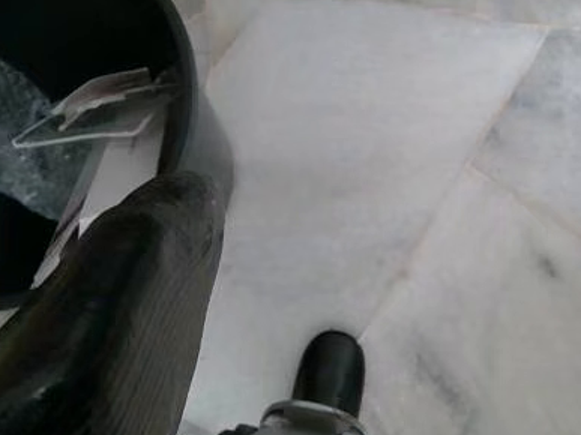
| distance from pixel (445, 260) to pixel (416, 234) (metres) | 0.043 |
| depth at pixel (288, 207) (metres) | 0.708 |
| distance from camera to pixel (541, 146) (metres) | 0.687 |
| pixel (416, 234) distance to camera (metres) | 0.688 |
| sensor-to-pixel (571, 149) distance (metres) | 0.683 |
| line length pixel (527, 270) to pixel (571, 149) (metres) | 0.151 |
